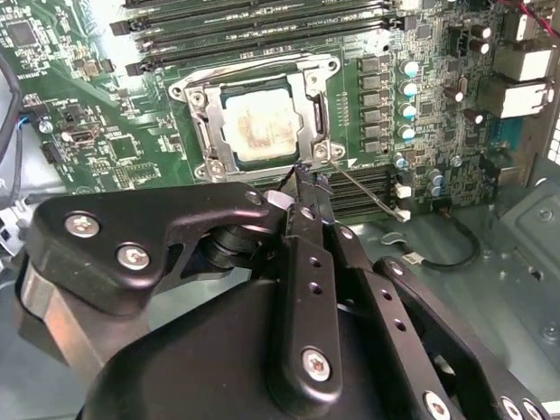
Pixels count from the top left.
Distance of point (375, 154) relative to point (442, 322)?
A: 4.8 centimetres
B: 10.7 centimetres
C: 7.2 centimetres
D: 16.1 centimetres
D

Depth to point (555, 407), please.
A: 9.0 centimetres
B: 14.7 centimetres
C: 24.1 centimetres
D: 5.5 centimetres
B

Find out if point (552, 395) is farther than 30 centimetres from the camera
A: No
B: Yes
A

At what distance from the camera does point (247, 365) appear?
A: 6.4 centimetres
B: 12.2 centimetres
A

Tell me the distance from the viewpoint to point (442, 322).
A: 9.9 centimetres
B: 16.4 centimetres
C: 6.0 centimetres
A

